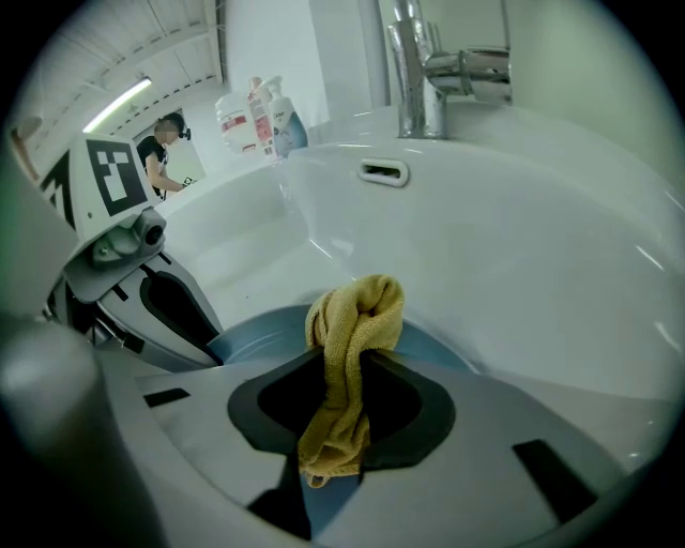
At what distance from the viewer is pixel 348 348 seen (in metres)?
0.09

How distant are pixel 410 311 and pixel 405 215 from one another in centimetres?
7.8

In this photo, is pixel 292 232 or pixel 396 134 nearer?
pixel 396 134

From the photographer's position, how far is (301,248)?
24.8 centimetres

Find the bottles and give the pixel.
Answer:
(260, 116)

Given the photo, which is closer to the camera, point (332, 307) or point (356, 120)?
point (332, 307)

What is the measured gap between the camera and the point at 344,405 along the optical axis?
8.9 cm

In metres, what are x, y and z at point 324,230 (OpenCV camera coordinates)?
(-0.025, -0.056, 0.219)

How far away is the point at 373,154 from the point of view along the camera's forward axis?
0.368 ft

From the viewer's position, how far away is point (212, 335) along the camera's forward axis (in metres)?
0.12

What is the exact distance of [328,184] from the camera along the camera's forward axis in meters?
0.18

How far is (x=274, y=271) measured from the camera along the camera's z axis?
225 millimetres

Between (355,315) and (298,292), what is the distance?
117 mm

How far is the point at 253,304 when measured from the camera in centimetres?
19.1

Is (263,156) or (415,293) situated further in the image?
(263,156)

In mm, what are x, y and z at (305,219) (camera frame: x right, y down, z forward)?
(-64, -88, 268)

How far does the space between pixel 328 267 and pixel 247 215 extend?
0.752 ft

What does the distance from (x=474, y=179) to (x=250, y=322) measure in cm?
19.2
